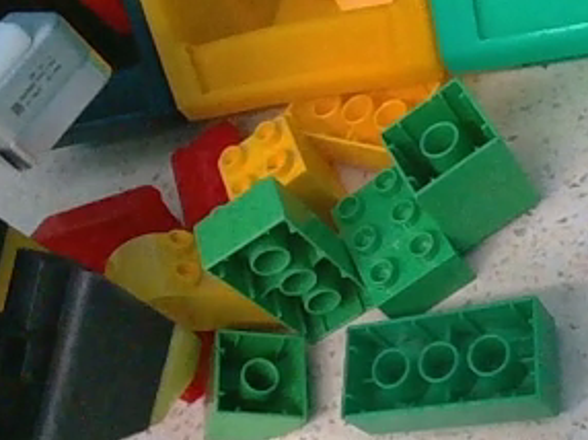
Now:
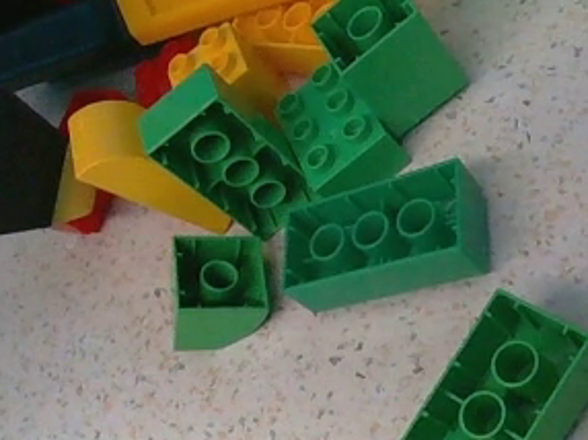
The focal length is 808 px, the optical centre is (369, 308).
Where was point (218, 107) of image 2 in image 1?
[284, 227]
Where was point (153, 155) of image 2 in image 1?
[211, 269]
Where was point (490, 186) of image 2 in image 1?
[562, 316]
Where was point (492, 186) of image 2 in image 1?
[564, 317]
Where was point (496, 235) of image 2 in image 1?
[568, 372]
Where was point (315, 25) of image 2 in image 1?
[384, 134]
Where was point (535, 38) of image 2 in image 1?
out of view
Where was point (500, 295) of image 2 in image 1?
out of view
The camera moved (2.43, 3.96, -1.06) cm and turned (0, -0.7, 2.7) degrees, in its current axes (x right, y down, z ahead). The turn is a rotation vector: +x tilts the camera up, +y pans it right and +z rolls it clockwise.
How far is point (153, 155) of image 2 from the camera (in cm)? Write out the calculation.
In image 1: (211, 269)
Lens distortion: small
Corrected for the turn = (211, 269) rotated by (0, 0.7, -2.7) degrees = (220, 276)
Disparity in y = 276 − 155 = 121 px
Pixels from centre = 276 − 308 = -32 px
Depth = (focal length × move down − pixels from centre × move ahead) ÷ disparity = (808 × 3.96 − (-32) × (-1.06)) ÷ 121 = (3199.68 − 33.92) ÷ 121 = 3165.76 ÷ 121 = 26.2 cm
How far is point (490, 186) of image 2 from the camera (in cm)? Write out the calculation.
In image 1: (562, 316)
Lens distortion: small
Corrected for the turn = (562, 316) rotated by (0, 0.7, -2.7) degrees = (573, 307)
Disparity in y = 307 − 186 = 121 px
Pixels from centre = 307 − 308 = -1 px
Depth = (focal length × move down − pixels from centre × move ahead) ÷ disparity = (808 × 3.96 − (-1) × (-1.06)) ÷ 121 = (3199.68 − 1.06) ÷ 121 = 3198.62 ÷ 121 = 26.4 cm
